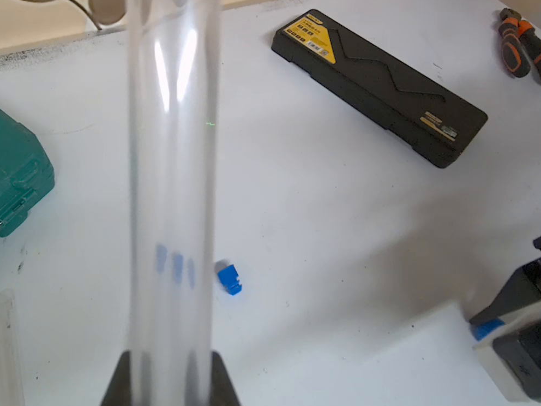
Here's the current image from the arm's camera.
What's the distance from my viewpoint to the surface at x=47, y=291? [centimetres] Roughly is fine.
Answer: 27
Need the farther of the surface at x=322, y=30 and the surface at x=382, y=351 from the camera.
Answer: surface at x=322, y=30
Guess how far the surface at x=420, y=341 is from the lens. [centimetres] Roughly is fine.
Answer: 35
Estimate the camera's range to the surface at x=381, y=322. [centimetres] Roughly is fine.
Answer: 35
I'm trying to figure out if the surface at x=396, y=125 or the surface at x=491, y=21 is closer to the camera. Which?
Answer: surface at x=396, y=125
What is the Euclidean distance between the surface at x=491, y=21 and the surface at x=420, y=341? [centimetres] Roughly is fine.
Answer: 52
